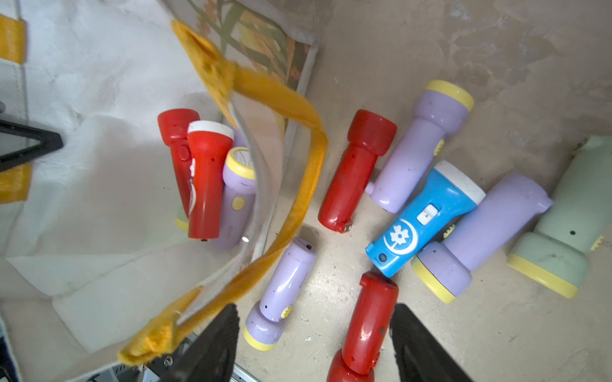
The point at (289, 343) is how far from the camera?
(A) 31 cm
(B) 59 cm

A

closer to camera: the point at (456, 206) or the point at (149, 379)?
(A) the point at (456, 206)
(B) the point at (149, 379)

A

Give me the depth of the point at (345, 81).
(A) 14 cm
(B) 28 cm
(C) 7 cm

B

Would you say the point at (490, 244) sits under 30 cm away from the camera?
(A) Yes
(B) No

A

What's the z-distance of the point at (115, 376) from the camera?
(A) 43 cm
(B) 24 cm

A

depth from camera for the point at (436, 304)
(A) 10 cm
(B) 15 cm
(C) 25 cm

C

